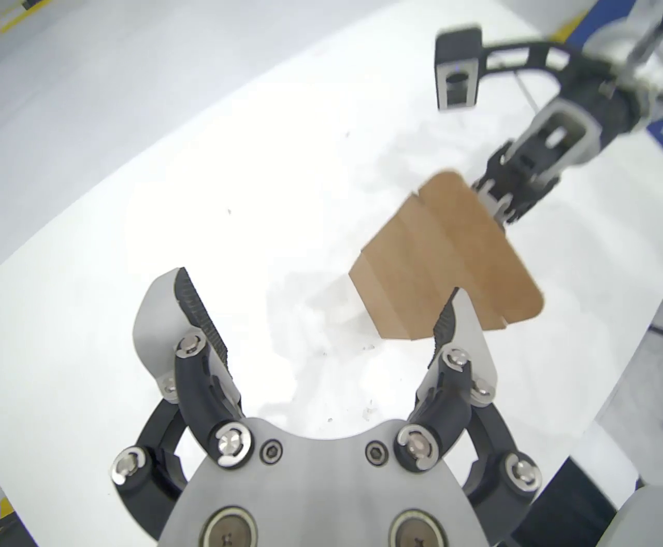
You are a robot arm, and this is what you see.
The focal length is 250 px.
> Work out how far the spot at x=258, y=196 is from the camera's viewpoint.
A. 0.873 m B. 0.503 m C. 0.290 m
C
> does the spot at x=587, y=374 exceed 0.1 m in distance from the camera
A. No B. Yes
B
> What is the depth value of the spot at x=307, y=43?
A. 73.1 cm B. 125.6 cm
B
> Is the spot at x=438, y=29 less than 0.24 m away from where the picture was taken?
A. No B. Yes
A
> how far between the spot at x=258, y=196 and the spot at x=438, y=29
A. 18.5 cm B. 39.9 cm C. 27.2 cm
B
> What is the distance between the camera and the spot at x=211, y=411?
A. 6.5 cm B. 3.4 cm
A
